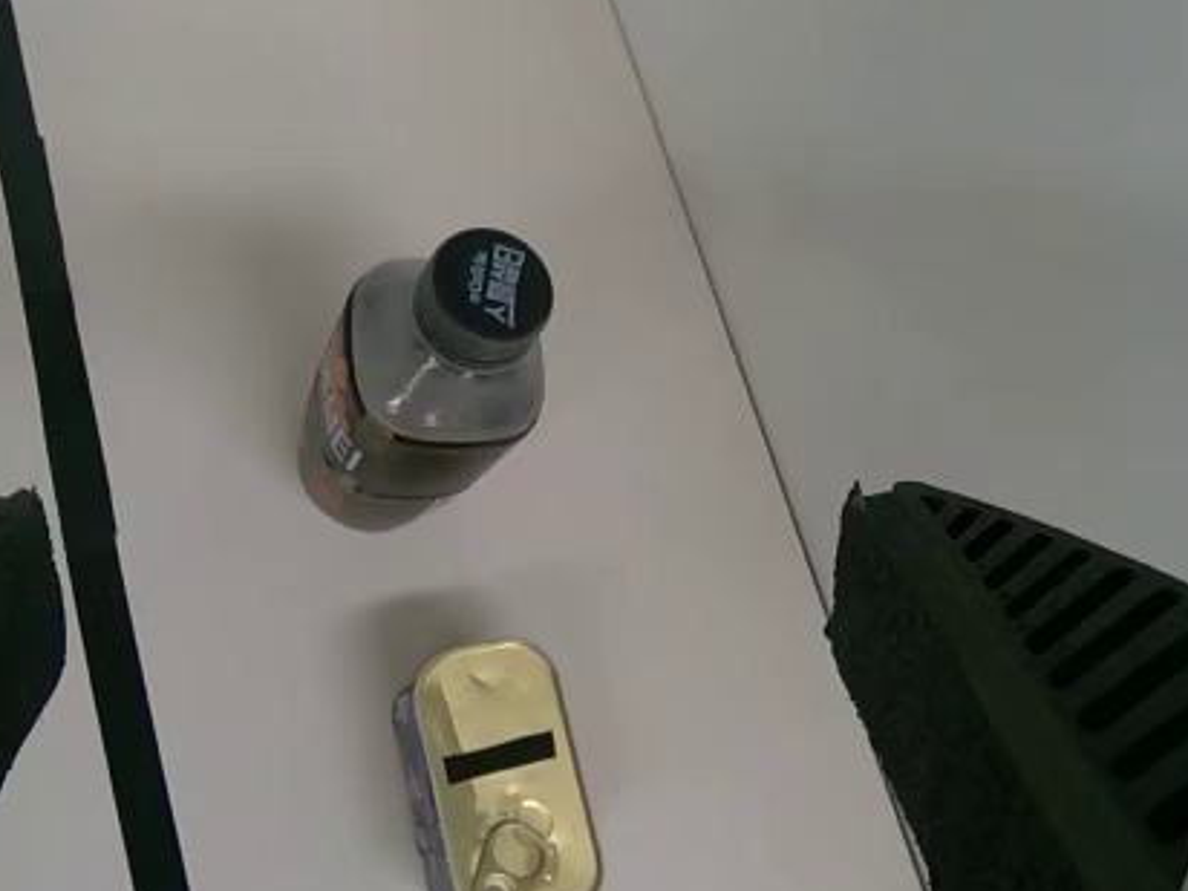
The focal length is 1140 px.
Confirm or deny: the cap at 485,289 is wider than 2 cm.
Yes.

Estimate how far from the lens the bottle at 428,376 is. (in centimeters)
35.1

Given the metal SPAM tin at 506,843 and the cap at 485,289, return the one farther from the camera.
metal SPAM tin

Now find how far the metal SPAM tin at 506,843 is from the cap at 485,289. (in centimeters)
19.8

